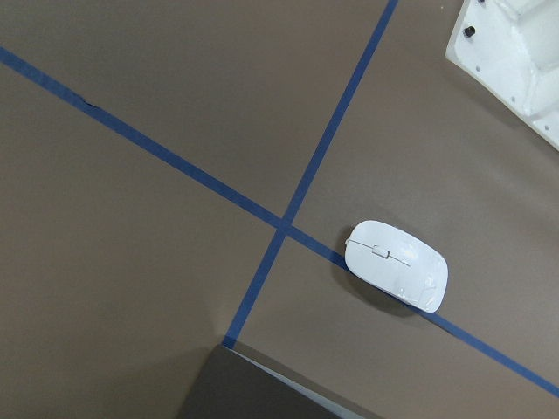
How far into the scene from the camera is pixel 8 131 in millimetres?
290

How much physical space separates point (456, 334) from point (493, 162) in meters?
0.192

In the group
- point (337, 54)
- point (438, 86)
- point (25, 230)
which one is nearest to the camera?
point (25, 230)

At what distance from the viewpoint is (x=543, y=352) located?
0.425 metres

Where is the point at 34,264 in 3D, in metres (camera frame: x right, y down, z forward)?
(-0.169, 0.037, 0.279)

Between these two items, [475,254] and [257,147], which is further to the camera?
[475,254]

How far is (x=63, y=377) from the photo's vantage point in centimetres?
27.4

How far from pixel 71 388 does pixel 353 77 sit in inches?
13.99

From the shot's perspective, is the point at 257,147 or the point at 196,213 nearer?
the point at 196,213

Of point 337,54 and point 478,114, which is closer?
point 337,54

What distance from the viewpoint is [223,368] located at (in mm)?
274

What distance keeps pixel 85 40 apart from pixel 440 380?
42.5 centimetres

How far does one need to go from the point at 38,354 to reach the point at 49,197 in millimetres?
108

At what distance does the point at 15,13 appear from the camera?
30.2 cm

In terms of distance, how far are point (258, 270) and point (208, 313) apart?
0.053 m

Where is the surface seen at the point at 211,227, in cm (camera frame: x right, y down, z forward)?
(-5.5, 1.3, 32.7)

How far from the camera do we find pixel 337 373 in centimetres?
34.4

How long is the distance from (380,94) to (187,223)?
9.18 inches

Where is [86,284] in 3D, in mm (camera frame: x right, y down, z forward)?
(-137, 52, 288)

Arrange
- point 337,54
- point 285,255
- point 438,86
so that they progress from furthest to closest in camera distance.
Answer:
point 438,86 → point 337,54 → point 285,255

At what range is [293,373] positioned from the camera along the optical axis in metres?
0.330

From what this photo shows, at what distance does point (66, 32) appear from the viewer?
31.3 cm

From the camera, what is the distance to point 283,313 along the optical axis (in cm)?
33.6
